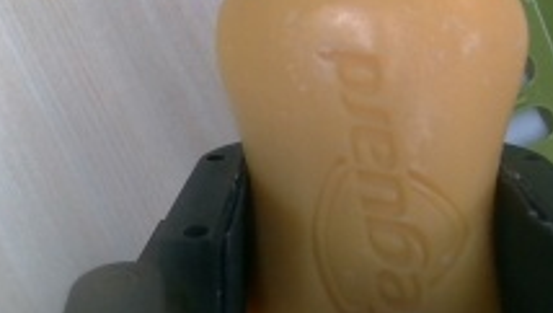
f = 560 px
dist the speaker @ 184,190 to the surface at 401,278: Not in view.
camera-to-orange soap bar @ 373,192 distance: 3.1 inches.
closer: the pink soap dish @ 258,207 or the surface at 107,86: Not found.
